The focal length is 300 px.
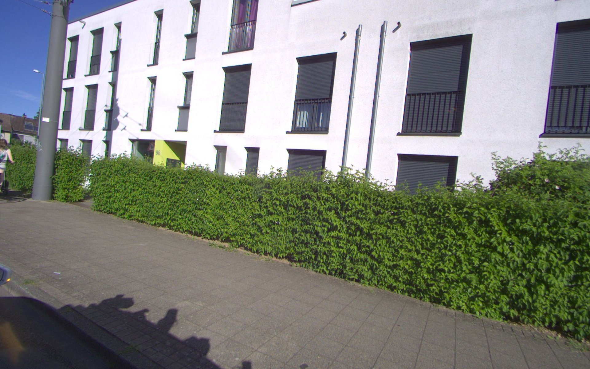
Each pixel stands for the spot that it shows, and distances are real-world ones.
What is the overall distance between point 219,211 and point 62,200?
7349 millimetres

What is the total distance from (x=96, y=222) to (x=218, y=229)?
11.0 ft

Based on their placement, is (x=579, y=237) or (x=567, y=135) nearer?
(x=579, y=237)

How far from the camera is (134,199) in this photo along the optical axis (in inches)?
312

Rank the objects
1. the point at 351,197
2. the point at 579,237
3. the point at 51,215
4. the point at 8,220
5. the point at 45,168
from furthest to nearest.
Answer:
the point at 45,168 → the point at 51,215 → the point at 8,220 → the point at 351,197 → the point at 579,237

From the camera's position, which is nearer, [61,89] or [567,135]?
[567,135]

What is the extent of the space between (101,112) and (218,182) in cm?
1286

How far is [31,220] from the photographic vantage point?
6726 mm

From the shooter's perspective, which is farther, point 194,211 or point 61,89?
point 61,89

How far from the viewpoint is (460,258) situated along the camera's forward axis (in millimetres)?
4064

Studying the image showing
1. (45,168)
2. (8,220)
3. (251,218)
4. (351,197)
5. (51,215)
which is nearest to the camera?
(351,197)

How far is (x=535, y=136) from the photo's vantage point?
6585mm

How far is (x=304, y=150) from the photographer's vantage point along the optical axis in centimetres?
943

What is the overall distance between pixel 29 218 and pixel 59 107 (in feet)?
15.4

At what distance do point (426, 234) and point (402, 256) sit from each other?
0.47 metres

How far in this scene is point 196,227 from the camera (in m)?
6.77

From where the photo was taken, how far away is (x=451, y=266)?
13.2 feet

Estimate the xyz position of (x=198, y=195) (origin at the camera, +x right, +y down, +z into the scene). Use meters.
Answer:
(-2.15, 0.05, 6.66)

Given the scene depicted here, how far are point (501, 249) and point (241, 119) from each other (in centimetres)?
918

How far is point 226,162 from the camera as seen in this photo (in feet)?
36.2

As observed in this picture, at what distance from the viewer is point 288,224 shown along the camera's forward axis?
5.52 meters

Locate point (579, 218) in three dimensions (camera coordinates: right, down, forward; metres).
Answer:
(3.22, 0.28, 3.46)

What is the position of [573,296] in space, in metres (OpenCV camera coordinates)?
(3.16, 1.14, 3.46)
